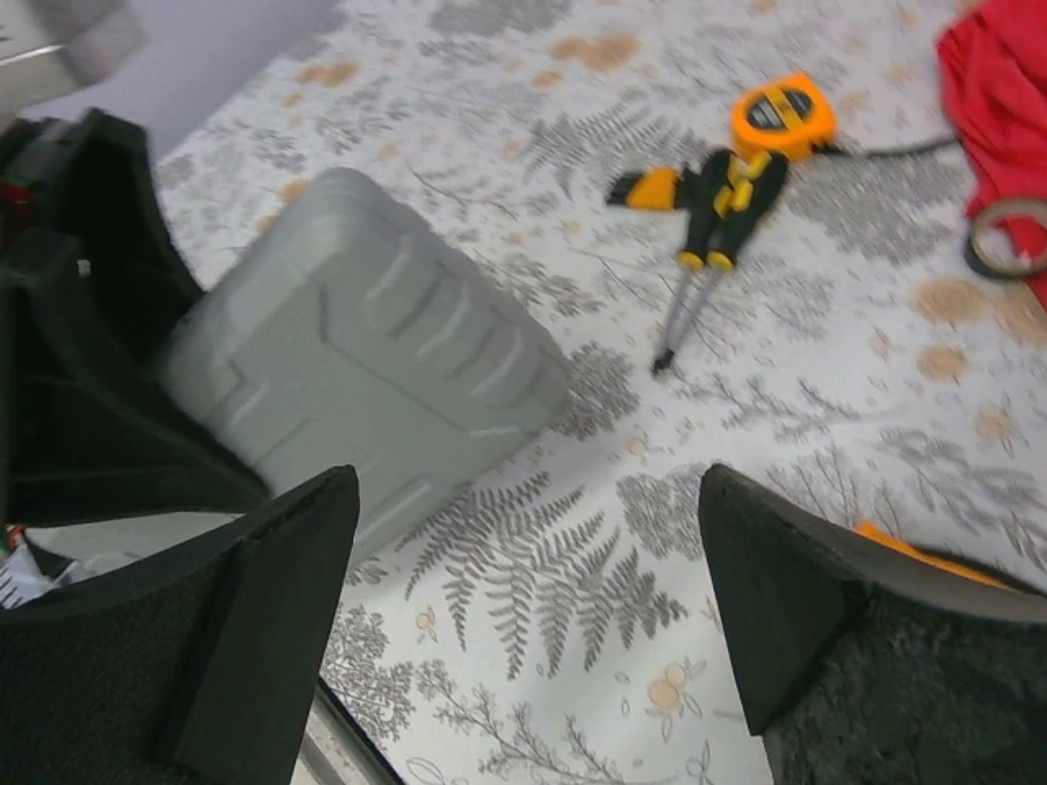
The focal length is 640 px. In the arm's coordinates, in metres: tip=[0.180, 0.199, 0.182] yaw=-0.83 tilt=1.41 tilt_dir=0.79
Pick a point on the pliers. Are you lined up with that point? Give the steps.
Pliers: pixel (732, 192)
Spot straight below the gripper: (646, 627)
Offset right in the picture ≈ 0.078 m
Offset up in the picture ≈ 0.242 m
Picture right, in the arm's axes = (cos(yaw), sin(yaw)) = (cos(-0.83), sin(-0.83)) = (0.675, -0.738)
Picture up, in the arm's axes = (-sin(yaw), cos(yaw)) = (0.738, 0.675)
Move = offset right · picture right + offset up · picture up = 0.078 · (0.675, -0.738) + 0.242 · (0.738, 0.675) = (0.231, 0.106) m
Goal = tip + move = (0.180, 0.199) + (0.231, 0.106) = (0.411, 0.305) m
Distance to move = √(0.231² + 0.106²) = 0.254 m
Lined up (within 0.02 m)? 0.254 ≥ 0.02, so no
